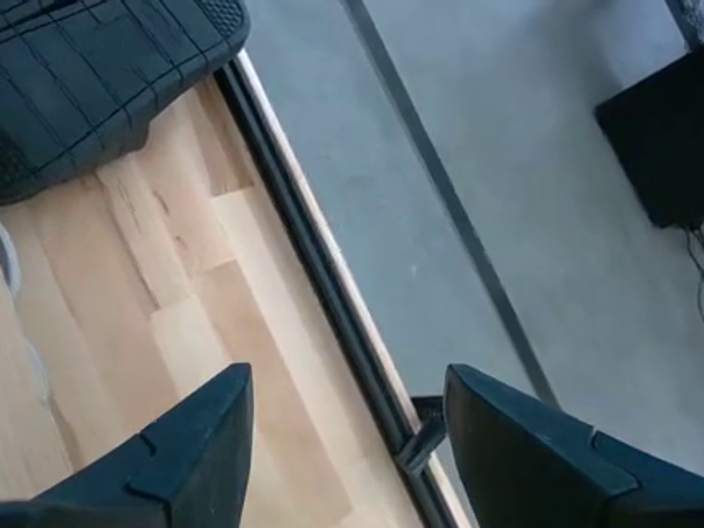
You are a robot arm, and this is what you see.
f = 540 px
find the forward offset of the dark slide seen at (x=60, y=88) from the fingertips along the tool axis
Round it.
Roughly 27 centimeters.

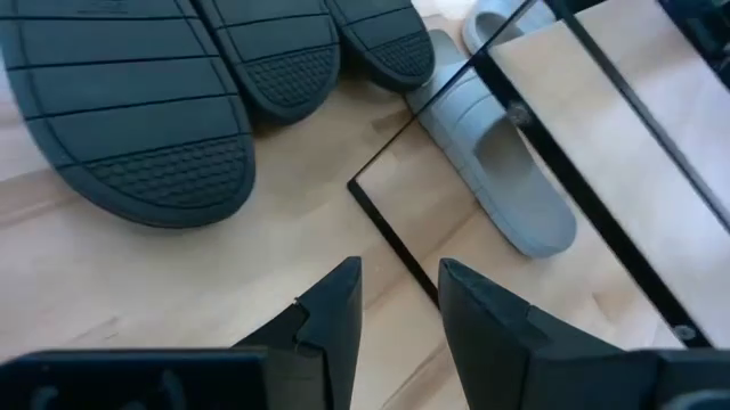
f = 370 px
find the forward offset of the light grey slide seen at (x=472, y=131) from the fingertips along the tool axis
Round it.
Roughly 23 centimeters.

